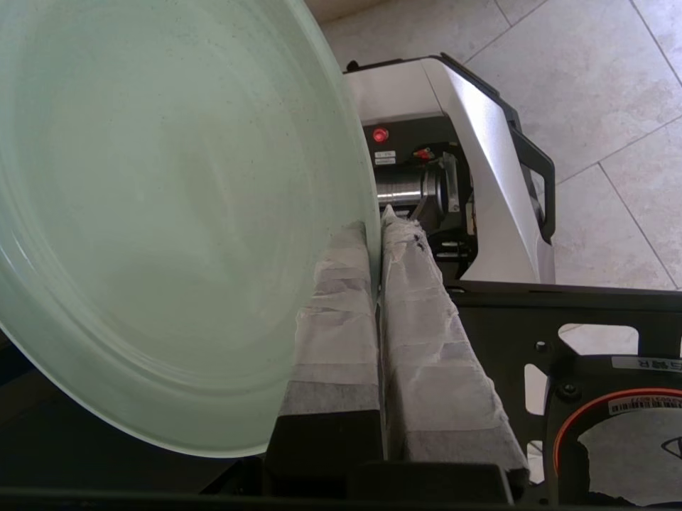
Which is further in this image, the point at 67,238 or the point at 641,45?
the point at 641,45

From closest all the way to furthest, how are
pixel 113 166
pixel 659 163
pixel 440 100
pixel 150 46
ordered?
1. pixel 150 46
2. pixel 113 166
3. pixel 440 100
4. pixel 659 163

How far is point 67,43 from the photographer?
16.9cm

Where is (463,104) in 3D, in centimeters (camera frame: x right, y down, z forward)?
(20.7, -25.4, 77.1)

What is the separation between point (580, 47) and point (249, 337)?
95.0 cm

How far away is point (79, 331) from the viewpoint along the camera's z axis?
207 millimetres

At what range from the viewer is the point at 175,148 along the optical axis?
0.606 ft

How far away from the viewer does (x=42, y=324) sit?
0.20 meters

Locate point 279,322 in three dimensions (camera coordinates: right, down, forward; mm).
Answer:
(-26, 28, 191)

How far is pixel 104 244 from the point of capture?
0.21 meters

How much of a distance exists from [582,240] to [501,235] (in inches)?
12.33

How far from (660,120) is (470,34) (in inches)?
15.89

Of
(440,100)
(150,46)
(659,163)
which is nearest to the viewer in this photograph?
(150,46)

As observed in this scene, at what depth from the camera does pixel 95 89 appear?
0.586 feet

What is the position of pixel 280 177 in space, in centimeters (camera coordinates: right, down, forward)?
(-2.2, -2.9, 16.8)

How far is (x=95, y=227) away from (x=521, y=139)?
2.437 feet

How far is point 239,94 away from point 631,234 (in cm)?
104.8

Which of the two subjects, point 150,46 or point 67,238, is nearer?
point 150,46

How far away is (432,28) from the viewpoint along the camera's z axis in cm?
96.2

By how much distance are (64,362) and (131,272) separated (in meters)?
0.05

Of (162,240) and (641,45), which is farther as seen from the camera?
(641,45)

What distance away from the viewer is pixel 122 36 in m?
0.17

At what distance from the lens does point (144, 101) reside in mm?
178
